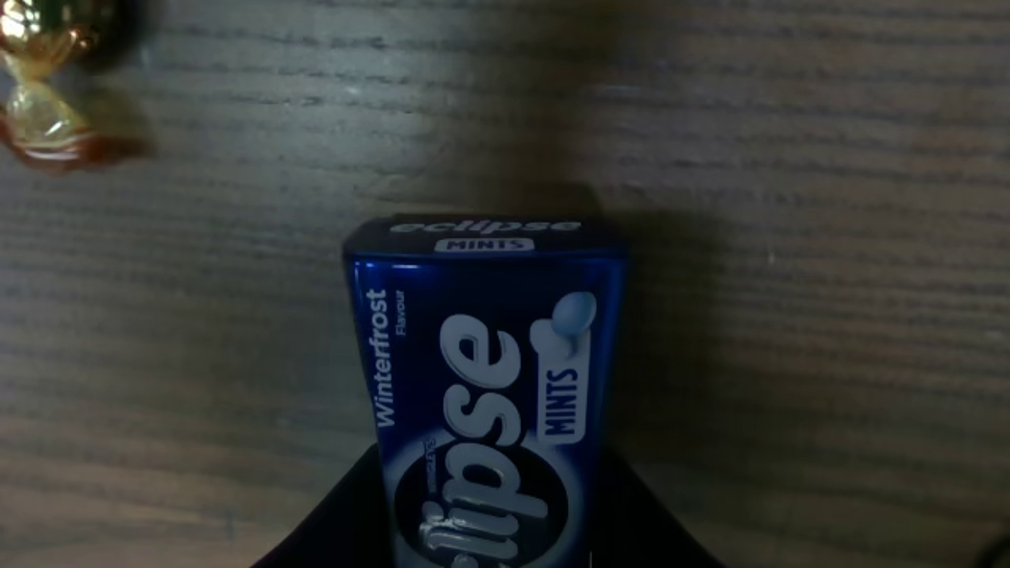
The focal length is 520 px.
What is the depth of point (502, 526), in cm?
7.8
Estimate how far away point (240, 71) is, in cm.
8.4
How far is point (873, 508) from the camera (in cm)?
10.4
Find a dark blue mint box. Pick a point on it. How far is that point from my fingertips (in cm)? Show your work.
Where the fingertips would meet: pixel (503, 447), depth ≈ 9.9 cm
Dark blue mint box: pixel (486, 379), depth ≈ 7.1 cm
Ahead = object depth - fingertip depth = 7.1 - 9.9 = -2.8 cm
Right of the fingertips ≈ -0.2 cm
Down from the fingertips ≈ -1.8 cm
Straight-line distance = √(ahead² + right² + down²) = √((-2.8)² + (-0.2)² + (-1.8)²) = 3.3 cm
